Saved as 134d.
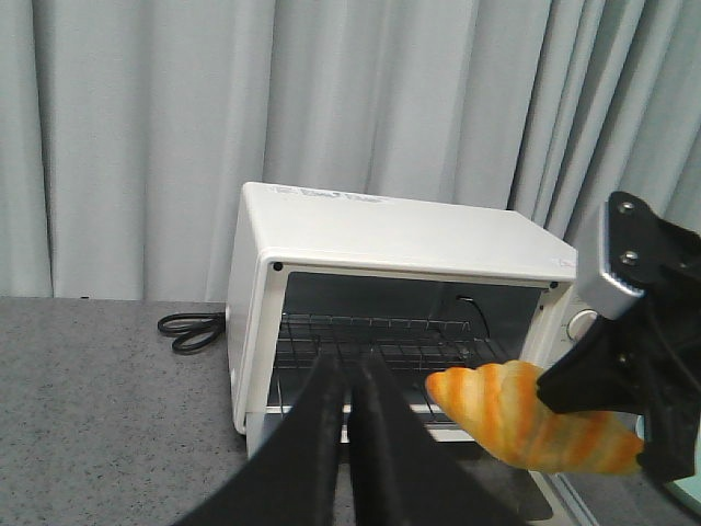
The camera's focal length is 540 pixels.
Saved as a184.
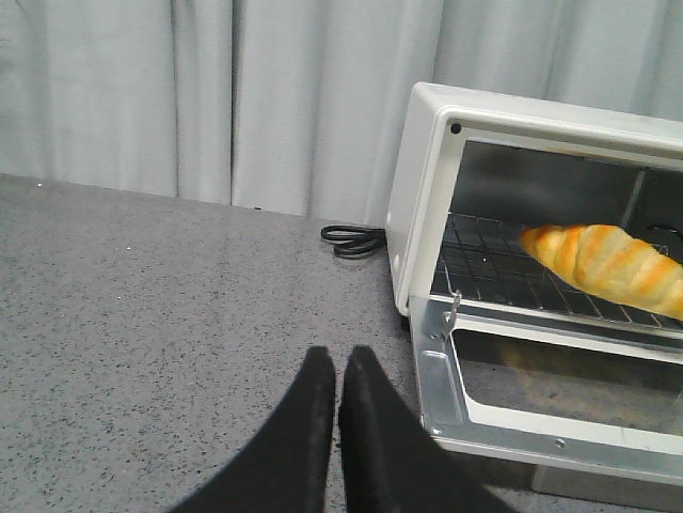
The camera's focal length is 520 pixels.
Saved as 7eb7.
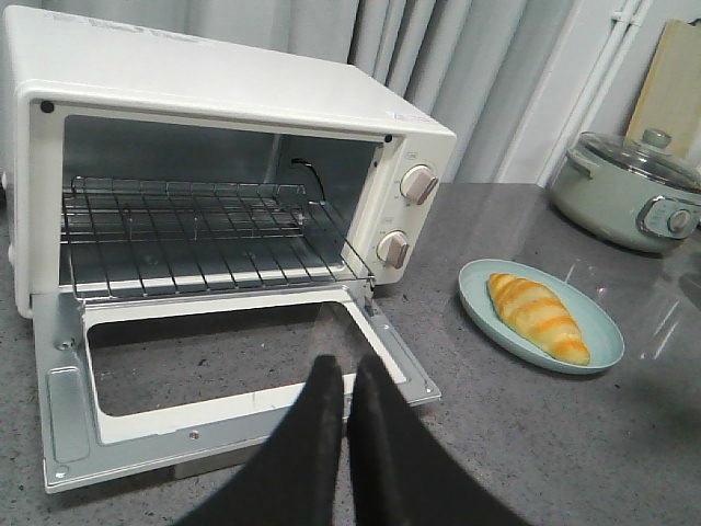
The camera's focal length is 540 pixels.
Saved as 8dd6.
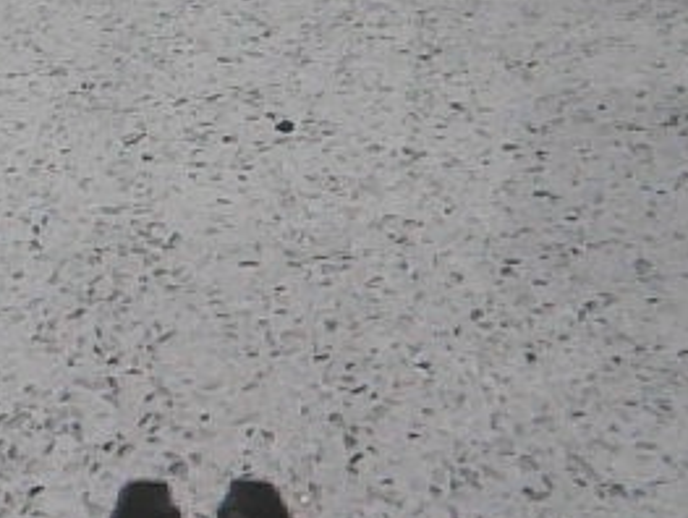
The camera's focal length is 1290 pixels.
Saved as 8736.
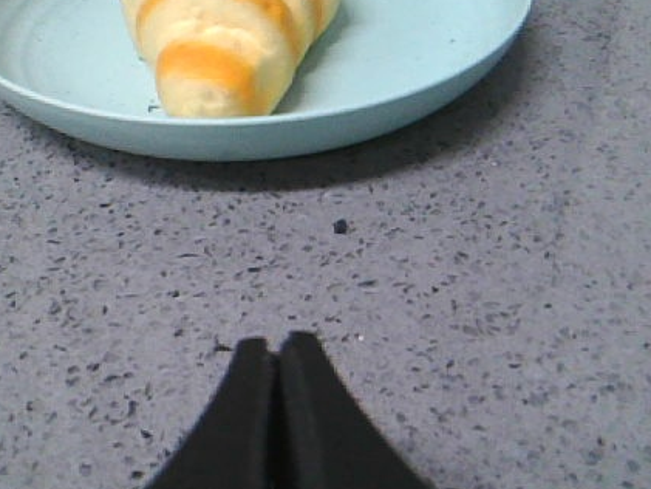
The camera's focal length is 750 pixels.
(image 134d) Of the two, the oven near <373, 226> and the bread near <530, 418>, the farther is the oven.
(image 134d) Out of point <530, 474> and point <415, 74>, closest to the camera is point <530, 474>.
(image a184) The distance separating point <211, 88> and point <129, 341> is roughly 14.4 in.
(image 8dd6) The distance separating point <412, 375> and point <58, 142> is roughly 3.7 in.
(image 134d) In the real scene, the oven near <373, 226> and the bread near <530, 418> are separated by 9.7 in, point to point.
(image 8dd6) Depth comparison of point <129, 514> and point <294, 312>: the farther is point <294, 312>.
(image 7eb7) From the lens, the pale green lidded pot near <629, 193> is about 35.3 in away.
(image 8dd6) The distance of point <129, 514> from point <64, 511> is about 3.1 in.
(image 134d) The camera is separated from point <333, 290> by 26.4 in.
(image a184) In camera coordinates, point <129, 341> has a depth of 16.0 in.
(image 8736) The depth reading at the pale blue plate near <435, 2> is 11.6 in.
